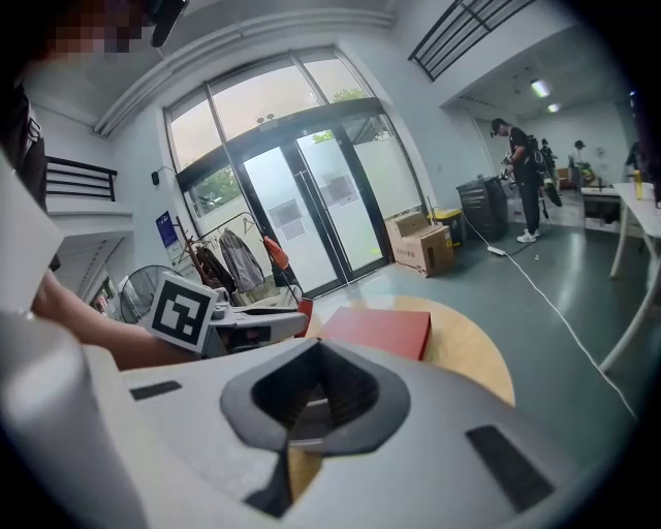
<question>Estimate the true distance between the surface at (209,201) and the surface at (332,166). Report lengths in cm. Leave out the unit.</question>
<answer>185.6</answer>
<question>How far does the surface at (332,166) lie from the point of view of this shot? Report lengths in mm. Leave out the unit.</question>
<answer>2004</answer>
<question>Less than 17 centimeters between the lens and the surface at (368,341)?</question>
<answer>No.</answer>
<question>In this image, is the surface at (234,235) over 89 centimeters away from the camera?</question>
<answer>Yes.</answer>
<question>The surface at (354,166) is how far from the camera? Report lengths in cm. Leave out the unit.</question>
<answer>201.6</answer>
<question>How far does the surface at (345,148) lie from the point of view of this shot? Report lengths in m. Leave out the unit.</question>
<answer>1.944</answer>
